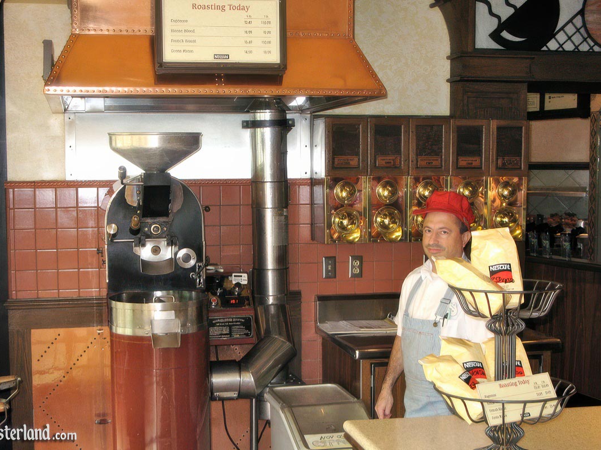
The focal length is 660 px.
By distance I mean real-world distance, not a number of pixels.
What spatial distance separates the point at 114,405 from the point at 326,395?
100cm

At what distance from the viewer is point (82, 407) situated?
3849mm

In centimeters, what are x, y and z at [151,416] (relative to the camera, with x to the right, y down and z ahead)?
(-67, 86, 299)

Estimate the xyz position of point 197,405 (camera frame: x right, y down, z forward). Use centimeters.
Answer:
(-48, 85, 312)

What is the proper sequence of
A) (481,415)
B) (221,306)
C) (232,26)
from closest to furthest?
(481,415) < (232,26) < (221,306)

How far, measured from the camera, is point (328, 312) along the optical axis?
162 inches

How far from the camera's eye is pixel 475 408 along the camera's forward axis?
1.43 m

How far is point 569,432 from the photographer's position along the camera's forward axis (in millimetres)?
1686

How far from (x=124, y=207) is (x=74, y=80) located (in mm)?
700

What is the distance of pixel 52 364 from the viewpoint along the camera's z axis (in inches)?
151

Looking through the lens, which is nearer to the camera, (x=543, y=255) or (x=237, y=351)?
(x=237, y=351)

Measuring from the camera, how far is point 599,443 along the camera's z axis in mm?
1596

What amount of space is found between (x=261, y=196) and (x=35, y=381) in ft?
5.47

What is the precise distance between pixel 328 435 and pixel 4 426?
2.04 meters

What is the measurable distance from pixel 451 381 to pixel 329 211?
7.93ft

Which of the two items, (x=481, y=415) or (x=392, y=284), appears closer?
(x=481, y=415)

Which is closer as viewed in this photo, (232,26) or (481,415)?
(481,415)

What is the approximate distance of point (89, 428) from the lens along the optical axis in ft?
12.7

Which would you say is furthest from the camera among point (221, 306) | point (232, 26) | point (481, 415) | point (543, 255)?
point (543, 255)

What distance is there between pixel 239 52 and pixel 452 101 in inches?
69.8

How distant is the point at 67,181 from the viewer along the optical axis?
3.85 meters

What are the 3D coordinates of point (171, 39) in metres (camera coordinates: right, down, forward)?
(-0.56, -0.81, 2.89)

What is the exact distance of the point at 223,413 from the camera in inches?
153
